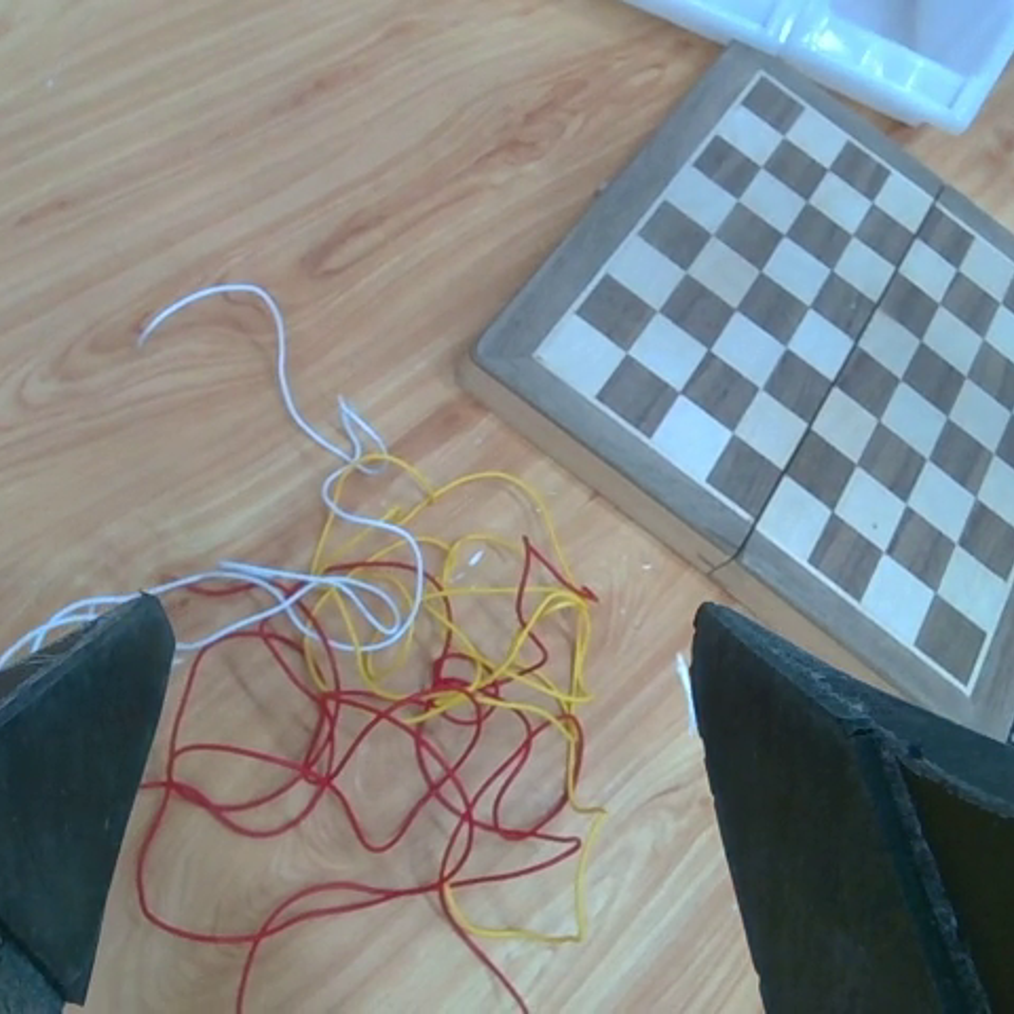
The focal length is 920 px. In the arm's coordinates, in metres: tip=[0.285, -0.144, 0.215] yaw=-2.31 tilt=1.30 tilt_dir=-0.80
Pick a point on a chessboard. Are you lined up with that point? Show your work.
Chessboard: at (795, 353)
Spot straight below the gripper: (306, 774)
Offset right in the image ~ 0.219 m
Offset up in the image ~ 0.200 m
Image right, in the arm's axes = (cos(yaw), sin(yaw)) = (cos(-2.31), sin(-2.31)) = (-0.674, -0.739)
Image up, in the arm's axes = (-sin(yaw), cos(yaw)) = (0.739, -0.674)
Move = offset right * image right + offset up * image up = 0.219 * (-0.674, -0.739) + 0.200 * (0.739, -0.674) = (0.000, -0.297) m
Goal = tip + move = (0.285, -0.144) + (0.000, -0.297) = (0.285, -0.441) m
Distance to move = sqrt(0.000**2 + (-0.297)**2) = 0.297 m
Lined up (within 0.02 m)? 0.297 >= 0.02, so no
